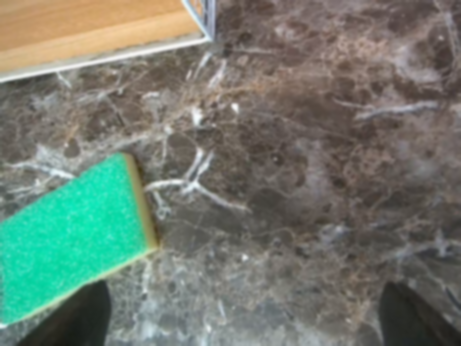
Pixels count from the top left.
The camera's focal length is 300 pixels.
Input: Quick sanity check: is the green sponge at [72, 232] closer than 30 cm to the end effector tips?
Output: Yes
